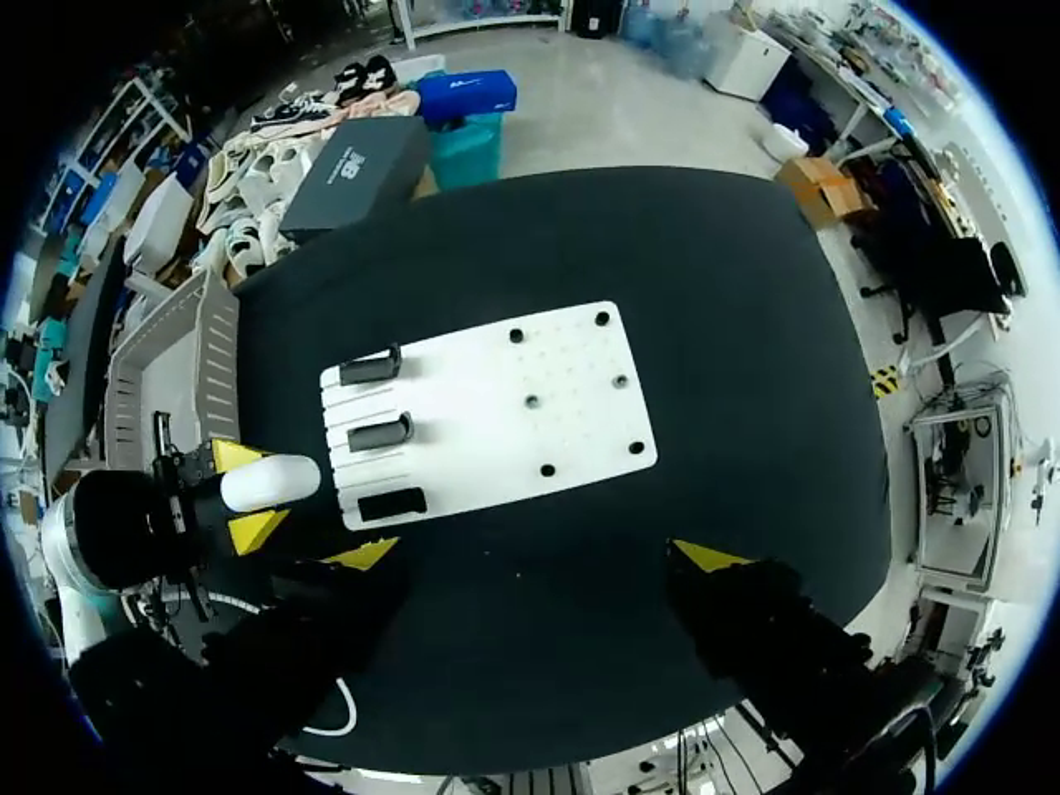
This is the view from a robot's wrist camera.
> Please work out how wide the plate is. In centimeters, please.
approximately 15.9 centimetres
> which is deeper the plate or the case
the plate
> Estimate the true distance between the case at (270, 482) and the plate at (499, 406). In centimeters, please.
approximately 20.4 centimetres
